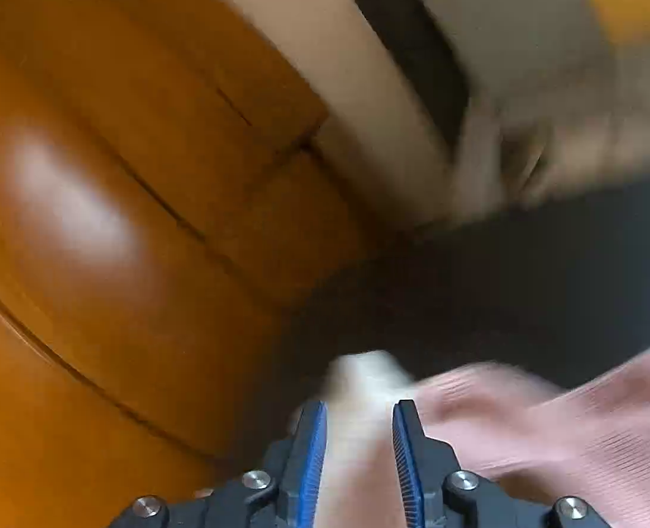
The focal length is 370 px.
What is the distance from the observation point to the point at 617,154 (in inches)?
16.56

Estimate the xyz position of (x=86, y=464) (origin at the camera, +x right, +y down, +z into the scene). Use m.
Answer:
(-0.411, 0.313, 0.449)

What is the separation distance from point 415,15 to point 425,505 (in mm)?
969

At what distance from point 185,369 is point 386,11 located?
942mm

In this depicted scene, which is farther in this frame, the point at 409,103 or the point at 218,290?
the point at 409,103

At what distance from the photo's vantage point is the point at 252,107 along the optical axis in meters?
0.947

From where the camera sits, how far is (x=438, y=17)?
2.282ft

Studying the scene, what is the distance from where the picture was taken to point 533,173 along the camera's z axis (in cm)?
50.1

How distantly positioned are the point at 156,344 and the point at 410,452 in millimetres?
633

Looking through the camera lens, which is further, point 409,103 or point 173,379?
point 409,103

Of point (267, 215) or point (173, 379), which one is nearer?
point (173, 379)

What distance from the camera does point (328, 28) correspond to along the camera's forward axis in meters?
0.943

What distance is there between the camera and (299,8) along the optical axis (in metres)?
0.925

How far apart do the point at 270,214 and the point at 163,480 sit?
627 millimetres

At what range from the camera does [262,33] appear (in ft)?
3.422

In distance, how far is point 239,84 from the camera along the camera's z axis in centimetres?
94.3

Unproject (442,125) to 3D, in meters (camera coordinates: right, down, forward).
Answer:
(0.294, -0.368, 0.872)
